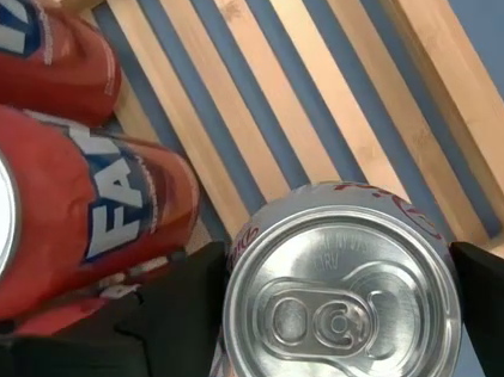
As seen in the photo, which lies farther from the camera: the silver Diet Coke can @ (335,303) or the point at (432,117)?
Answer: The point at (432,117).
Hey, which is nearer the camera, the point at (356,22) or the point at (348,239)?
Answer: The point at (348,239).
Please report the distance between the lens and the point at (292,73).
Answer: 0.212m.
Find which of the point at (274,228) and the point at (351,46) lies farther from the camera.
Answer: The point at (351,46).
depth from camera for the point at (459,262)
Answer: 0.093m.
Distance between the silver Diet Coke can @ (335,303) and the point at (292,73) please
Answer: 0.156m.
